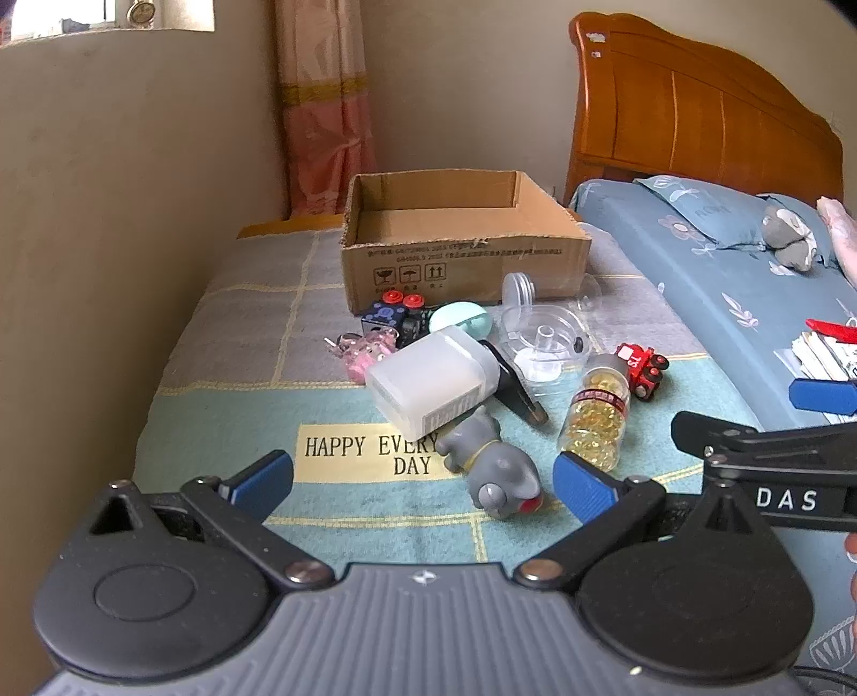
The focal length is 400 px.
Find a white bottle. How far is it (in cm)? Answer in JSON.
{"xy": [423, 385], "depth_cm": 27.8}
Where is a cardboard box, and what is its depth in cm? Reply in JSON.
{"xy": [471, 245], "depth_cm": 36.0}
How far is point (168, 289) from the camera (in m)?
0.441
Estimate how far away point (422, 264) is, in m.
0.368
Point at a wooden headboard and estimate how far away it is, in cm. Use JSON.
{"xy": [664, 102], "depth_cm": 95.8}
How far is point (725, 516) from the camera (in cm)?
7.2
